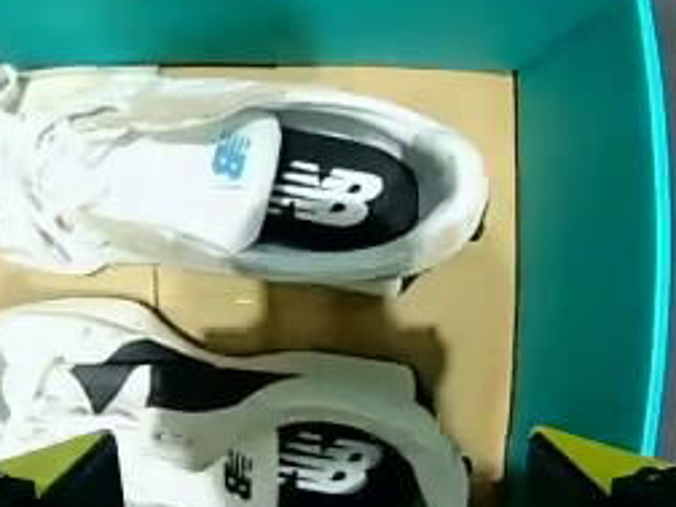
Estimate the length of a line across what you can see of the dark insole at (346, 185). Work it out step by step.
Actual size ≈ 4.6 cm
Opposite edges: (335, 250), (355, 140)
Size in the image = √((355 - 335)² + (250 - 140)²) = 112 px
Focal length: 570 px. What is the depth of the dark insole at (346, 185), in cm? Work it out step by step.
Distance = focal length × actual size / size in the image = 570 × 4.6 / 112 = 23.4 cm
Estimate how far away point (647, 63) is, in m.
0.192
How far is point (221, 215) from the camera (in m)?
0.225
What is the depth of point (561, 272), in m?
0.271
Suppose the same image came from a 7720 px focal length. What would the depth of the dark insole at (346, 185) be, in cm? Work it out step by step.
Distance = focal length × actual size / size in the image = 7720 × 4.6 / 112 = 317.1 cm
